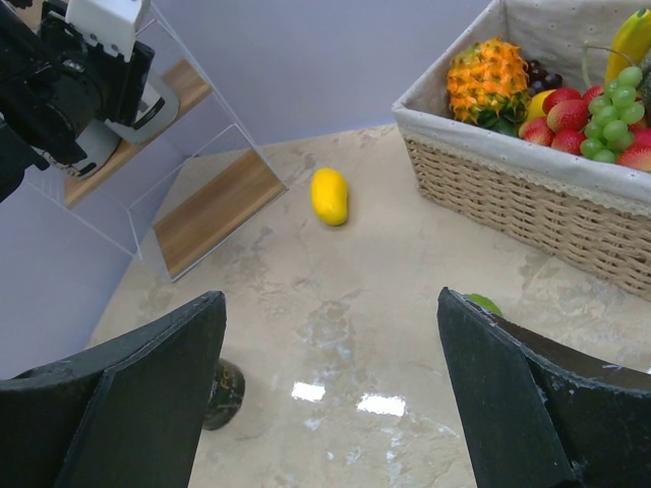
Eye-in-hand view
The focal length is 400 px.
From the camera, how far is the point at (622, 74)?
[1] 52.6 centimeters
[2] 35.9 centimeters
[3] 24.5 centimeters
2
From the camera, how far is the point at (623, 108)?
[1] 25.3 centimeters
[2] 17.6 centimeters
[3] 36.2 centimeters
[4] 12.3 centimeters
3
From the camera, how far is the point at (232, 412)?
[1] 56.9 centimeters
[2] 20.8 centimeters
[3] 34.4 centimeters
1
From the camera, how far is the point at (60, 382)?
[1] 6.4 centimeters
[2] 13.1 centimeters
1
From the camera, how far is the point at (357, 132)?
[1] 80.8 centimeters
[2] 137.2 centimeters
1
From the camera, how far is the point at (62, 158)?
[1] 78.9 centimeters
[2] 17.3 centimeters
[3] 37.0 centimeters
3
